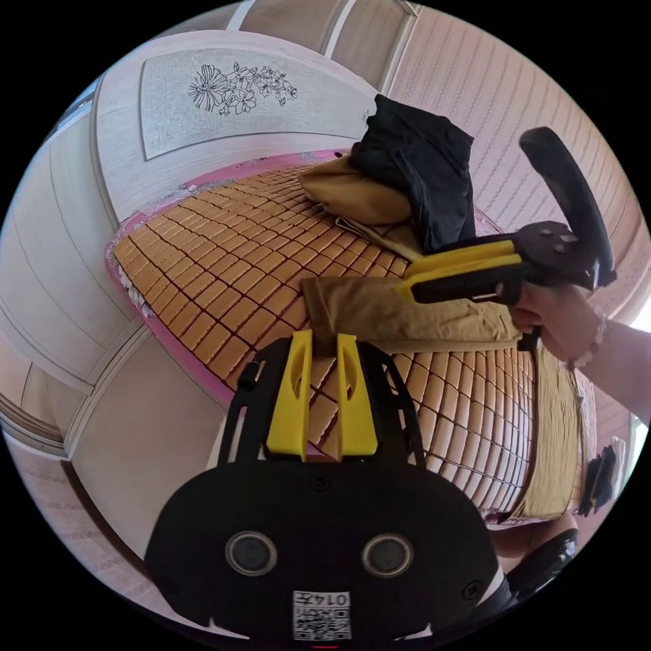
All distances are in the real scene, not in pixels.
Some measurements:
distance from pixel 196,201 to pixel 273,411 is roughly 17.6 inches
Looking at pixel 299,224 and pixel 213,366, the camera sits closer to pixel 213,366.
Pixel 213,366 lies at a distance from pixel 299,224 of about 10.4 inches.
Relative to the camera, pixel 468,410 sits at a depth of 7.5 inches.
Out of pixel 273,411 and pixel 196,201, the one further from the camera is pixel 196,201.
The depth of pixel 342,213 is 11.2 inches.
